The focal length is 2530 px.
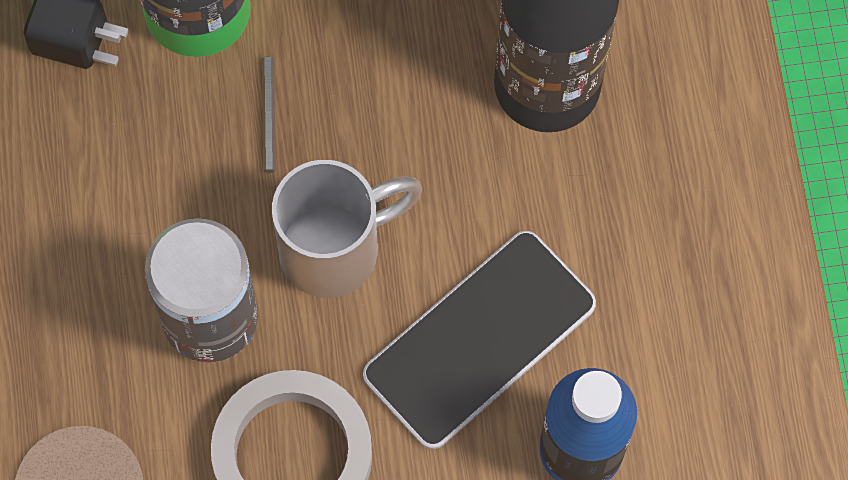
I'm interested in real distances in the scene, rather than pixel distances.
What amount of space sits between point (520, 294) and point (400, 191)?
11.8cm

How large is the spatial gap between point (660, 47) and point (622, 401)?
12.52 inches

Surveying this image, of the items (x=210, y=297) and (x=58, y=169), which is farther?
(x=58, y=169)

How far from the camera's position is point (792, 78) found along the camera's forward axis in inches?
108.90

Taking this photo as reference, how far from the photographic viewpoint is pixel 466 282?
1733mm

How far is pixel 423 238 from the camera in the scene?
1751 millimetres

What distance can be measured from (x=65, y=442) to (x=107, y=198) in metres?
0.18

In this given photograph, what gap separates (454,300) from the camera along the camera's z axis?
68.07 inches

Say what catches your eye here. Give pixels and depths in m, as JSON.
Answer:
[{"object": "bottle", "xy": [587, 426], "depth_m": 1.581}, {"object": "can", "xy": [202, 289], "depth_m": 1.612}]

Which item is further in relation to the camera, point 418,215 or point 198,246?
point 418,215

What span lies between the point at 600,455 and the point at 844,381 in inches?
43.79

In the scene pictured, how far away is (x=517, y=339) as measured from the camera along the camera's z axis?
5.646ft

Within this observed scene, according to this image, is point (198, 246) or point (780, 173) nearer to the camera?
point (198, 246)

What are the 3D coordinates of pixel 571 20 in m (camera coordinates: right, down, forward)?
(0.093, -0.138, 1.591)

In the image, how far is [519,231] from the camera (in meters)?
1.75

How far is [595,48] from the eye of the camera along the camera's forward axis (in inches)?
64.81

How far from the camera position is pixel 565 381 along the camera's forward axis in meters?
1.61

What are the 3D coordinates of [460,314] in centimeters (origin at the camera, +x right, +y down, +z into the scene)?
(2.5, 5.1, 172.6)
